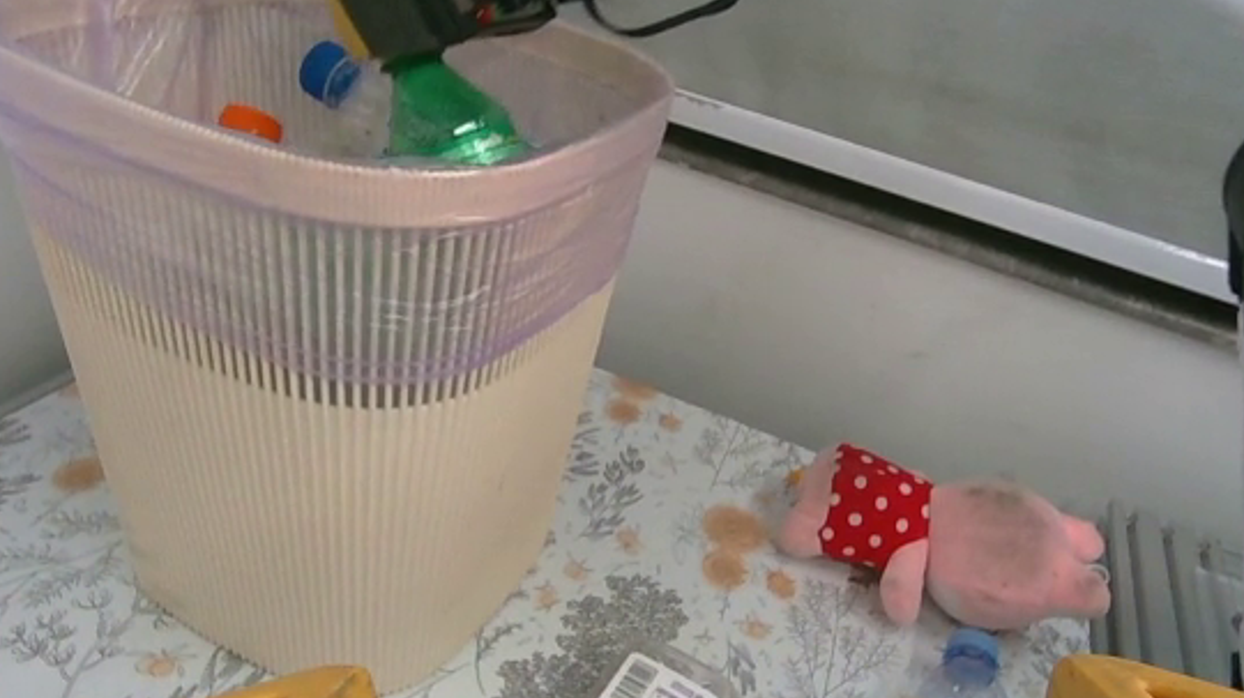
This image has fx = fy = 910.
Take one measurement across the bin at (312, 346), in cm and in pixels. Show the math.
Actual size ≈ 24.7 cm
Edge pixels: (35, 248), (584, 390)
Size in pixels = √((584 − 35)² + (390 − 248)²) = 567 px
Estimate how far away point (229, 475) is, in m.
0.366
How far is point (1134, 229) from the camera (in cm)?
68.4
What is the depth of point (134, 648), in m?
0.461
